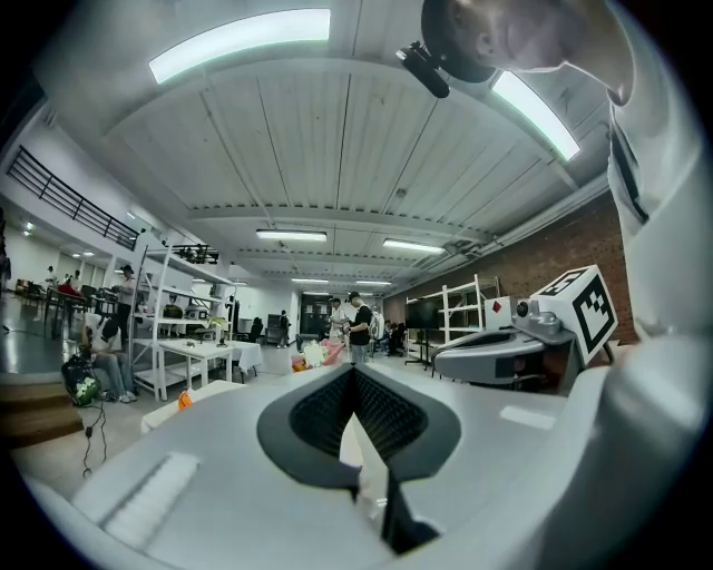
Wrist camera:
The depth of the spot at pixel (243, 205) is 238.0 centimetres.
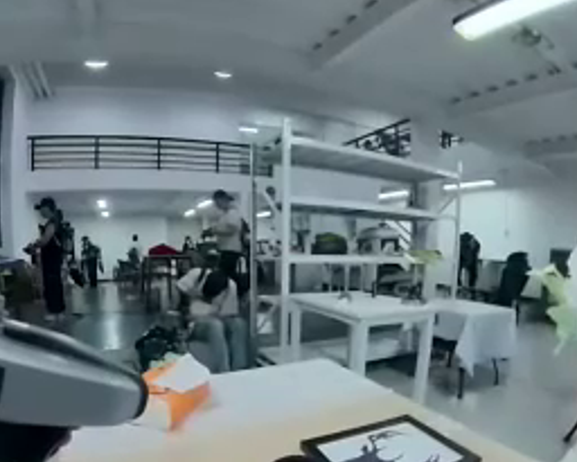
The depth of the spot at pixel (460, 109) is 409.9 centimetres.
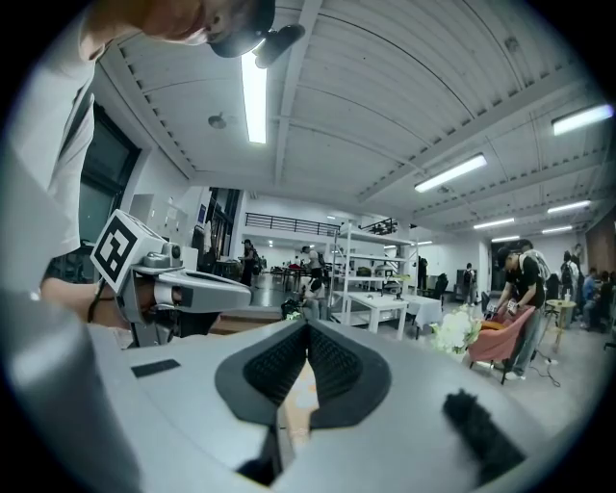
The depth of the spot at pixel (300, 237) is 485.7 centimetres.
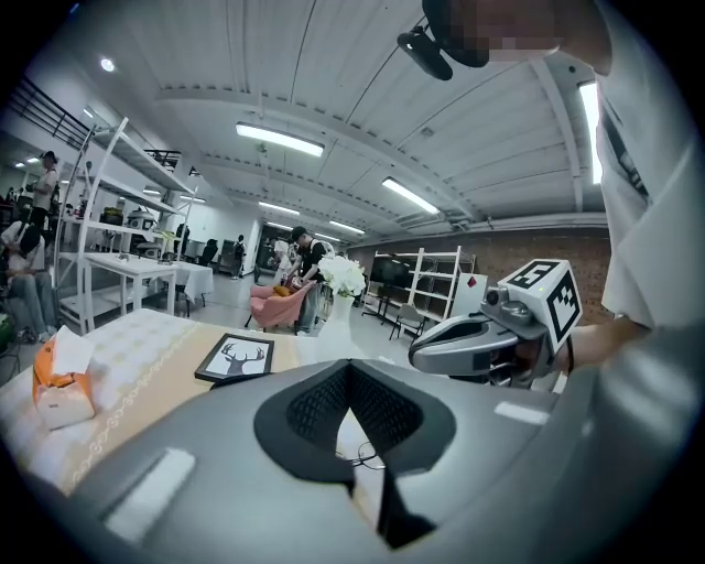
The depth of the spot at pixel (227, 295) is 326.1 centimetres.
